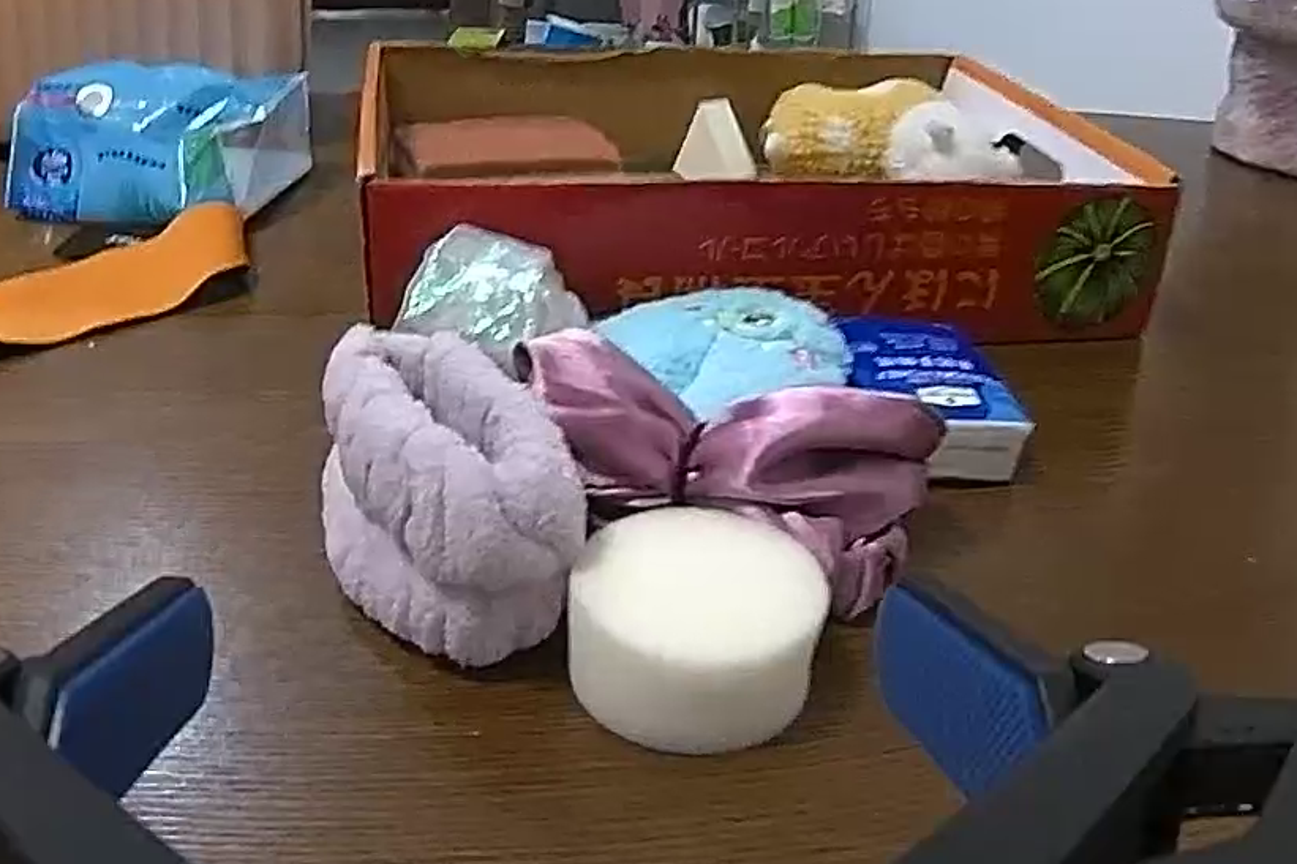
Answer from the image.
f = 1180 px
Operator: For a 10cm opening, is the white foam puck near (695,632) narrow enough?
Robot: yes
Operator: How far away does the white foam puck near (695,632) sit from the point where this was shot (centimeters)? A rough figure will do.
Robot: The z-distance from the camera to the white foam puck near (695,632) is 25cm.
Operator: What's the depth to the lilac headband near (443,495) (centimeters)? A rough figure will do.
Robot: In camera coordinates, the lilac headband near (443,495) has a depth of 26cm.
